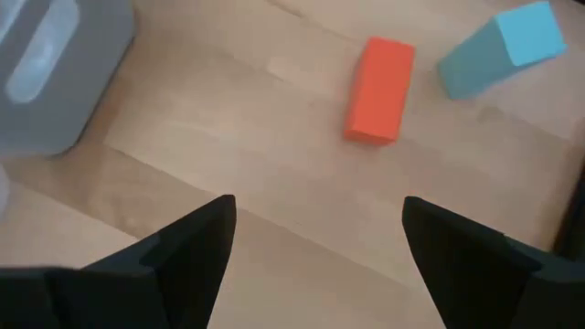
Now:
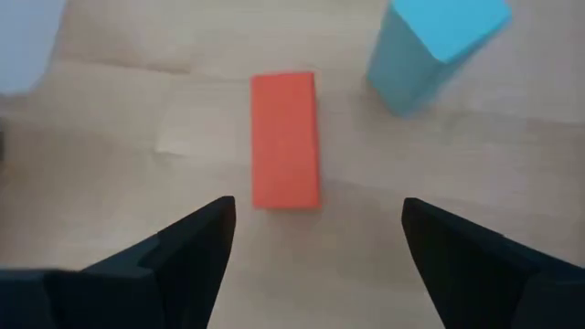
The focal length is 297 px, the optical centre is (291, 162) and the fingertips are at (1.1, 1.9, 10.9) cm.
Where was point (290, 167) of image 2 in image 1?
[380, 110]
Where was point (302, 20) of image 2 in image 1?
[403, 4]
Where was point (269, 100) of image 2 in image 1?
[379, 59]
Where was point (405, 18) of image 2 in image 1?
[501, 28]
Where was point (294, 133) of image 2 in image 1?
[391, 88]
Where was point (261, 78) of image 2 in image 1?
[380, 41]
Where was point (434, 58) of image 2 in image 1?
[511, 62]
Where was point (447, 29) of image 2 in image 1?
[525, 45]
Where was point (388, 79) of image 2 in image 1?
[460, 69]
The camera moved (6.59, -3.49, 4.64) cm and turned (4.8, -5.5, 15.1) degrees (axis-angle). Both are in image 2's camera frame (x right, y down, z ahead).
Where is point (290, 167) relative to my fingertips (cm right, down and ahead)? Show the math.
Same point in image 1: (380, 110)
Lens distortion: small
Without the rotation = (380, 110) rotated by (-4.8, 5.5, -15.1) degrees = (396, 108)
Parallax in x = 396 - 290 = 106 px
Pixels from centre = 396 - 291 = 105 px
Depth = (focal length × move right - pixels from centre × move ahead) / parallax = (297 × 6.59 - 105 × 4.64) / 106 = (1957.23 - 487.2) / 106 = 1470.03 / 106 = 13.9 cm
Right of the camera = (x - centre x) × depth / focal length = (290 - 291) × 13.9 / 297 = 0.0 cm
Down from the camera = (y - centre y) × depth / focal length = (167 - 162) × 13.9 / 297 = 0.2 cm
From the fingertips = (right, down, depth) - fingertips = (0.0, 0.2, 13.9) - (1.1, 1.9, 10.9) = (-1.1, -1.7, 3.0) cm
Would closing now pinch that exact spot? no
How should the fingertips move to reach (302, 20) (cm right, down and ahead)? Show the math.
Same point in image 1: (403, 4)
Lens distortion: small
Without the rotation = (403, 4) rotated by (-4.8, 5.5, -15.1) degrees = (388, 3)
Parallax in x = 388 - 302 = 86 px
Pixels from centre = 388 - 291 = 97 px
Depth = (focal length × move right - pixels from centre × move ahead) / parallax = (297 × 6.59 - 97 × 4.64) / 86 = (1957.23 - 450.08) / 86 = 1507.15 / 86 = 17.5 cm
Right of the camera = (x - centre x) × depth / focal length = (302 - 291) × 17.5 / 297 = 0.6 cm
Down from the camera = (y - centre y) × depth / focal length = (20 - 162) × 17.5 / 297 = -8.4 cm
From the fingertips = (right, down, depth) - fingertips = (0.6, -8.4, 17.5) - (1.1, 1.9, 10.9) = (-0.5, -10.3, 6.6) cm
Would closing now pinch that exact spot? no
